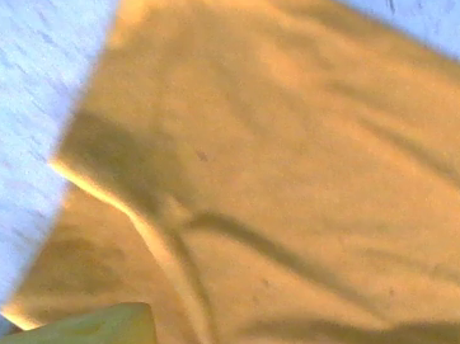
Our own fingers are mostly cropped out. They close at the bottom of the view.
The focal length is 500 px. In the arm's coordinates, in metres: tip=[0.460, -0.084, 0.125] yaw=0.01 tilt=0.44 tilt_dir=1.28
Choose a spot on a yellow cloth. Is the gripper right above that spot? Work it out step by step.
Yellow cloth: at (296, 179)
Where the gripper would land: (270, 219)
Gap right in the image ≈ 0.011 m
Gap up in the image ≈ 0.016 m
Image right, in the arm's axes = (cos(yaw), sin(yaw)) = (cos(0.01), sin(0.01)) = (1.000, 0.010)
Image up, in the arm's axes = (-sin(yaw), cos(yaw)) = (-0.010, 1.000)
Move = gap right · image right + gap up · image up = 0.011 · (1.000, 0.010) + 0.016 · (-0.010, 1.000) = (0.011, 0.016) m
Target = tip + move = (0.460, -0.084) + (0.011, 0.016) = (0.471, -0.068) m
Length of the move = √(0.011² + 0.016²) = 0.019 m
Lined up (within 0.02 m)? 0.019 < 0.02, so yes
